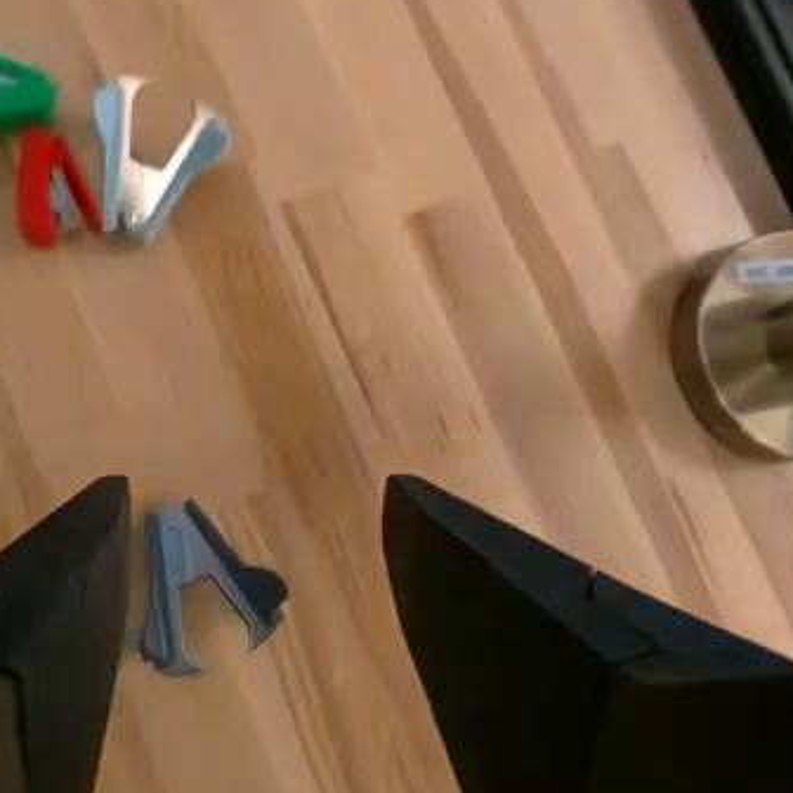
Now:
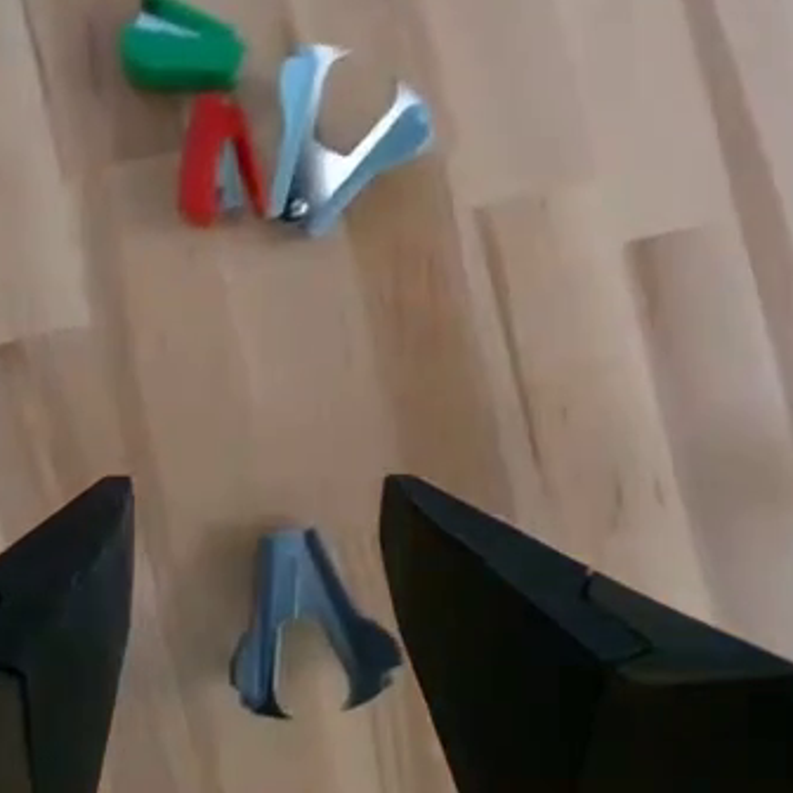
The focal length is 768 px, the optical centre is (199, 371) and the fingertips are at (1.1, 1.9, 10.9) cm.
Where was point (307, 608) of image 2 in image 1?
[200, 570]
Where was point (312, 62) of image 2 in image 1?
[119, 92]
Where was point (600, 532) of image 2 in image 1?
[435, 459]
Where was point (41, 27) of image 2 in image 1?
out of view
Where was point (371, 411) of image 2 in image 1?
[224, 388]
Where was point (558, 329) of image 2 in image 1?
[366, 294]
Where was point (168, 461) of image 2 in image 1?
[47, 463]
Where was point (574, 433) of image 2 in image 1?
[396, 378]
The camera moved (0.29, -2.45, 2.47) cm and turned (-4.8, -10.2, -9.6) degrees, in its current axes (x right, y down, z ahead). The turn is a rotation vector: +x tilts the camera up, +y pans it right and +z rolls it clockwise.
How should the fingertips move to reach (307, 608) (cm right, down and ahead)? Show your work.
In image 1: (200, 570)
Lens distortion: small
Corrected for the turn = (200, 570) rotated by (4.8, 10.2, 9.6) degrees = (308, 514)
Parallax in y = 514 − 608 = -94 px
Pixels from centre = 514 − 371 = 143 px
Depth = (focal length × move down − pixels from centre × move ahead) / parallax = (768 × (-2.45) − 143 × 2.47) / (-94) = (-1881.6 − 353.21) / (-94) = -2234.81 / (-94) = 23.8 cm
Right of the camera = (x − centre x) × depth / focal length = (307 − 199) × 23.8 / 768 = 3.3 cm
Down from the camera = (y − centre y) × depth / focal length = (608 − 371) × 23.8 / 768 = 7.3 cm
From the fingertips = (right, down, depth) − fingertips = (3.3, 7.3, 23.8) − (1.1, 1.9, 10.9) = (2.2, 5.4, 12.9) cm
Between the fingers? no
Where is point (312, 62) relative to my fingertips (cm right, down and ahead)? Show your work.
In image 1: (119, 92)
Lens distortion: small
Corrected for the turn = (119, 92) rotated by (4.8, 10.2, 9.6) degrees = (310, 18)
Parallax in y = 18 − 62 = -44 px
Pixels from centre = 18 − 371 = -353 px
Depth = (focal length × move down − pixels from centre × move ahead) / parallax = (768 × (-2.45) − (-353) × 2.47) / (-44) = (-1881.6 − (-871.91)) / (-44) = -1009.69 / (-44) = 22.9 cm
Right of the camera = (x − centre x) × depth / focal length = (312 − 199) × 22.9 / 768 = 3.4 cm
Down from the camera = (y − centre y) × depth / focal length = (62 − 371) × 22.9 / 768 = -9.2 cm
From the fingertips = (right, down, depth) − fingertips = (3.4, -9.2, 22.9) − (1.1, 1.9, 10.9) = (2.3, -11.1, 12.0) cm
Between the fingers? no
